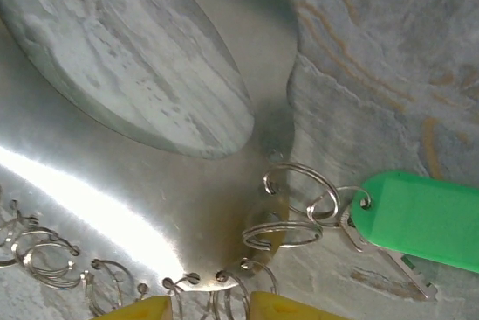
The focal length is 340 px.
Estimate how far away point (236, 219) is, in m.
0.112
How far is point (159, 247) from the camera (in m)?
0.122
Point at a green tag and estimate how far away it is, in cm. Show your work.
Pixel: (424, 220)
Edges: (414, 255), (433, 179)
Size in the image = √((433 − 414)² + (255 − 179)²) = 78 px
Real size ≈ 2.2 cm
Distance from the camera = focal length × real size ÷ size in the image = 340 × 2.2 ÷ 78 = 9.6 cm
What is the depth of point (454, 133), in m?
0.093
